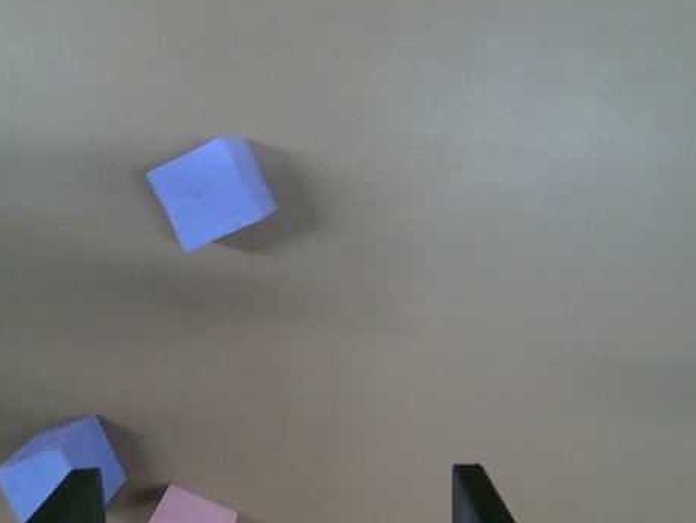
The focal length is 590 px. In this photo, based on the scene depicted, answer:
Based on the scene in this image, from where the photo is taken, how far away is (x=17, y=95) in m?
0.42

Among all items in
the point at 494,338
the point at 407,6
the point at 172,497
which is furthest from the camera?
the point at 172,497

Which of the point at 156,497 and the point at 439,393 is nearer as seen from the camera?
the point at 439,393

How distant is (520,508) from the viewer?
0.47 meters

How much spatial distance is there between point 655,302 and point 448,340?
14.8 centimetres

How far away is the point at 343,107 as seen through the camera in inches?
16.37

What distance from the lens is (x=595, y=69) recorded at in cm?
40.1

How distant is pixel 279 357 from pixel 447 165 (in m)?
0.19

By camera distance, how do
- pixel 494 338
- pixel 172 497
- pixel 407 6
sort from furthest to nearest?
pixel 172 497 > pixel 494 338 > pixel 407 6

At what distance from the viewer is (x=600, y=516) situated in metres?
0.47

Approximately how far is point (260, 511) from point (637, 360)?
12.39 inches

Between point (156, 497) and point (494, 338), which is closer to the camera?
point (494, 338)

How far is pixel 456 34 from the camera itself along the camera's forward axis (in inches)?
15.80

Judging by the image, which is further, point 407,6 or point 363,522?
point 363,522

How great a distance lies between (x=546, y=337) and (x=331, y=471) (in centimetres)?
19.7

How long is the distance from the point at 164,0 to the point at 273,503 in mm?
394

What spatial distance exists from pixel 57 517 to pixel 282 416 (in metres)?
0.35

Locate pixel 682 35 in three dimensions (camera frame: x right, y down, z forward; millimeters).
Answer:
(219, -148, 394)

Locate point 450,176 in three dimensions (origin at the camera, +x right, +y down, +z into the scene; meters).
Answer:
(0.072, -0.060, 0.421)

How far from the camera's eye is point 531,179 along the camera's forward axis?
418 mm

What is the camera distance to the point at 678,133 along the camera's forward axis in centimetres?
40.6

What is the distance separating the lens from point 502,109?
409 mm

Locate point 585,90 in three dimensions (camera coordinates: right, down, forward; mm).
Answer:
(159, -115, 404)
